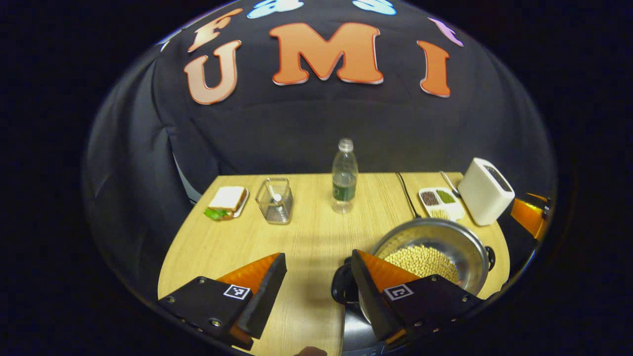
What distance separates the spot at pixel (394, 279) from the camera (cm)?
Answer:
About 7.4 cm
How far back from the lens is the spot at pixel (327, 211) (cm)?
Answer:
About 38.6 cm
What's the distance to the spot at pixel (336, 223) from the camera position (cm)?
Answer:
About 35.0 cm
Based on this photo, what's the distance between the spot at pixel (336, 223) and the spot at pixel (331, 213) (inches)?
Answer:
About 1.4 in
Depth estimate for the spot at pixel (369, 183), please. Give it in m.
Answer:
About 0.470 m
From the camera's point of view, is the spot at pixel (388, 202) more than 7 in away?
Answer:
Yep
